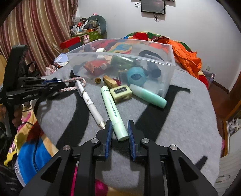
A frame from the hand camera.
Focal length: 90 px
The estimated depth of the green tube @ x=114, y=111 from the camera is 13.5 cm.
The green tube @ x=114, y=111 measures 1.6 cm across.
